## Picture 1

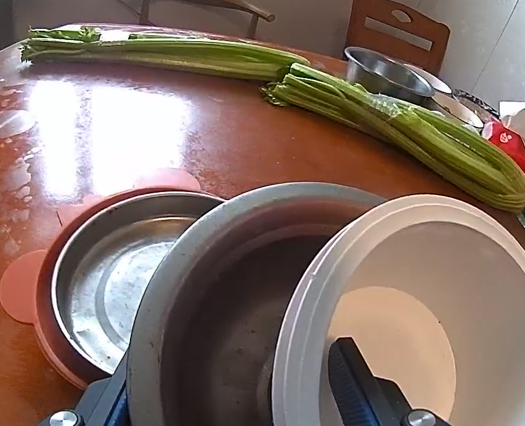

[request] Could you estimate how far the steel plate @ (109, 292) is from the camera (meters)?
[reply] 0.210 metres
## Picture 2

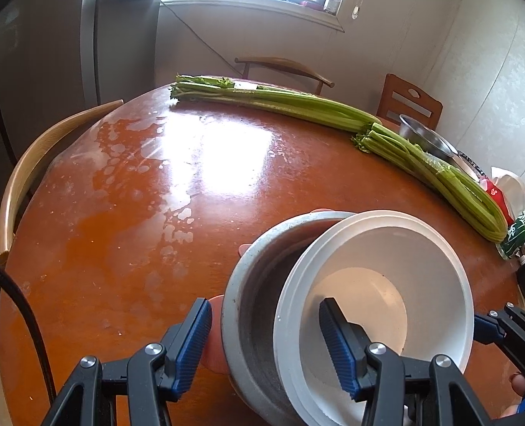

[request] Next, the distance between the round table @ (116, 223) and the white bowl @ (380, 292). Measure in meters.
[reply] 0.221 metres
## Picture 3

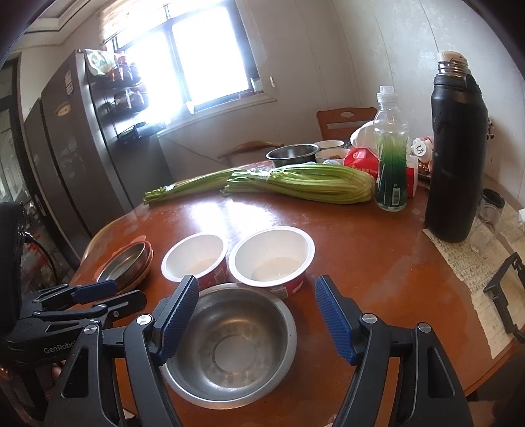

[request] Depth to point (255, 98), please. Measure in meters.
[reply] 1.200 metres
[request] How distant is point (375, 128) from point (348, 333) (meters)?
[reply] 0.344 metres
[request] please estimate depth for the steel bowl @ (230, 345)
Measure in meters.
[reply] 0.205 metres
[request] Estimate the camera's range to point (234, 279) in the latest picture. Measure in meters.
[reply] 0.298 metres
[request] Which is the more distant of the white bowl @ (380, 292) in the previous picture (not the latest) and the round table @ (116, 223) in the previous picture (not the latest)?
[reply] The round table
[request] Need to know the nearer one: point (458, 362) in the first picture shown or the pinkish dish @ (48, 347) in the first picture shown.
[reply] Point (458, 362) in the first picture shown
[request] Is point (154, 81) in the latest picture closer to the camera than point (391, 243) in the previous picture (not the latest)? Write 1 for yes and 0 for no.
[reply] 0
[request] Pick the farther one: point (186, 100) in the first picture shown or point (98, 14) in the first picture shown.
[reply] Point (98, 14) in the first picture shown
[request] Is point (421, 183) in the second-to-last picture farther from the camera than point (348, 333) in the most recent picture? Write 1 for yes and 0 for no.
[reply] 1
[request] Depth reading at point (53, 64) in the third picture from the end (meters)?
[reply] 0.440 metres
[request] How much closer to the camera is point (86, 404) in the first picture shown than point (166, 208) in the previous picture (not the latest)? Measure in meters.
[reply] 0.138 metres
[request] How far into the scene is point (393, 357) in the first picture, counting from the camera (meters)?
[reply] 0.124 metres
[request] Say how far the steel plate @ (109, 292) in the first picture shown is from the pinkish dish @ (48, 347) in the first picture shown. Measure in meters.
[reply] 0.057 metres
